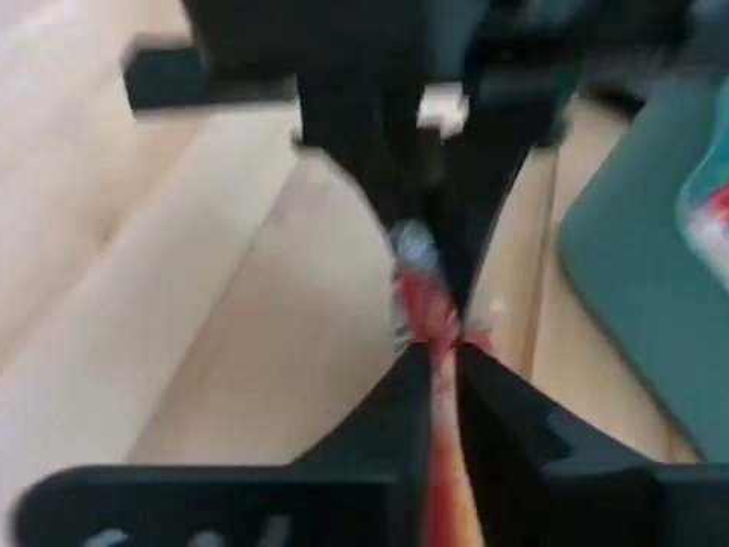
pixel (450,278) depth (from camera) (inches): 5.8
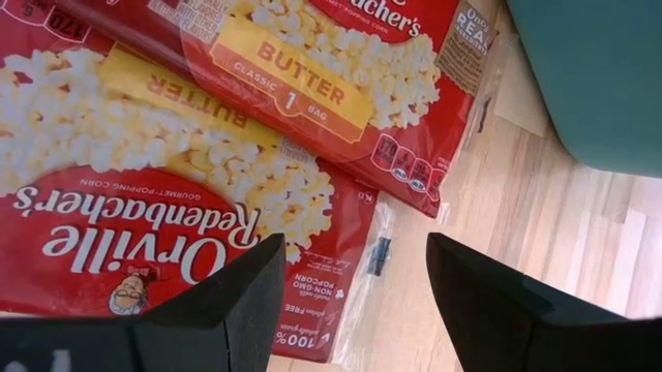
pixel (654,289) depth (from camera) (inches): 9.9
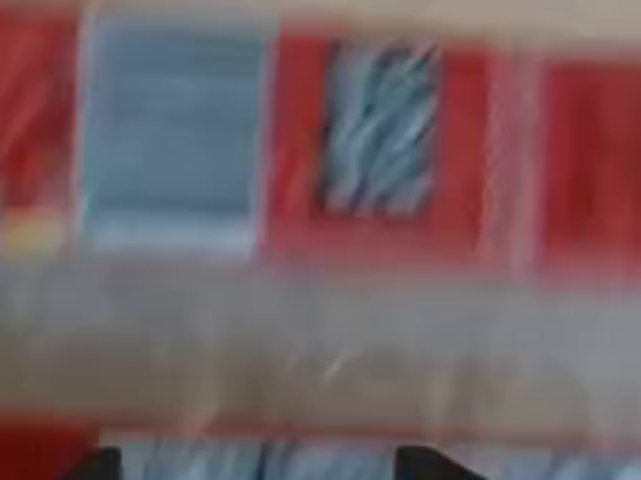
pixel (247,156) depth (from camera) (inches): 5.5
